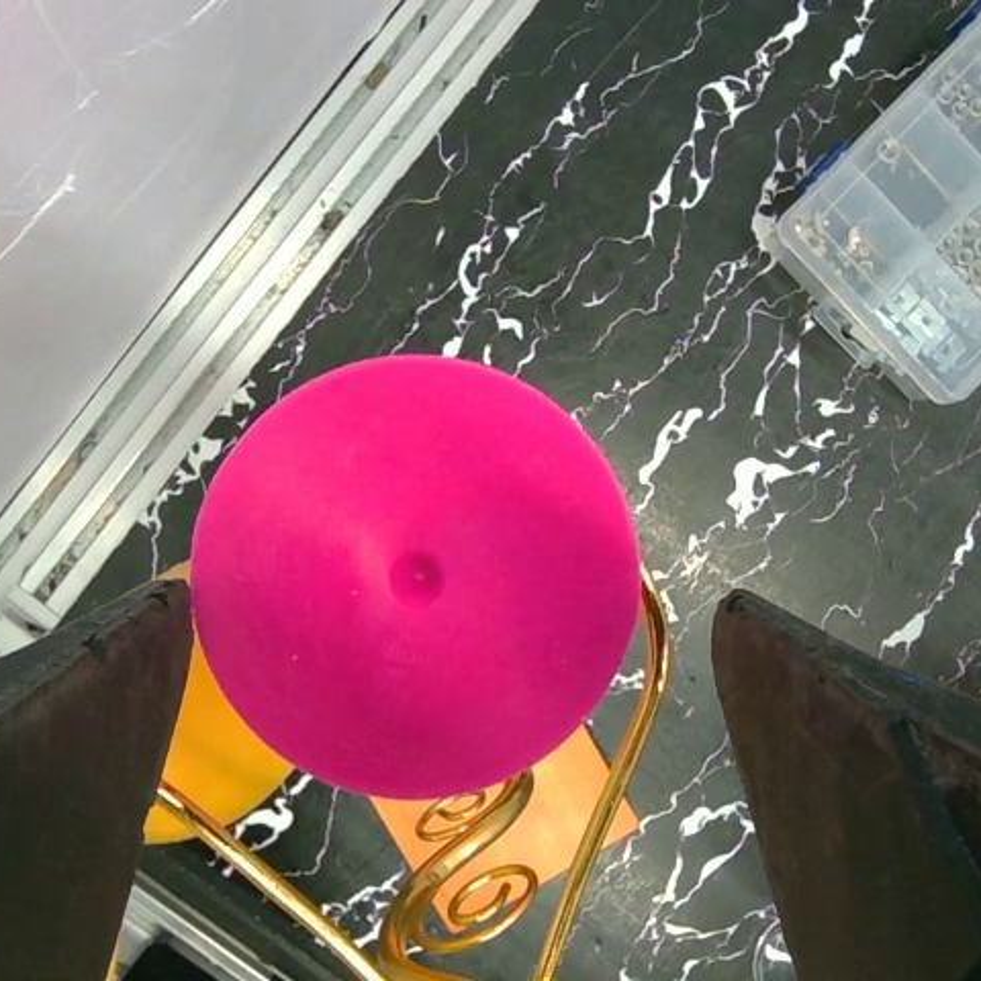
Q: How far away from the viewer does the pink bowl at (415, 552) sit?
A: Roughly 14.3 centimetres from the viewpoint.
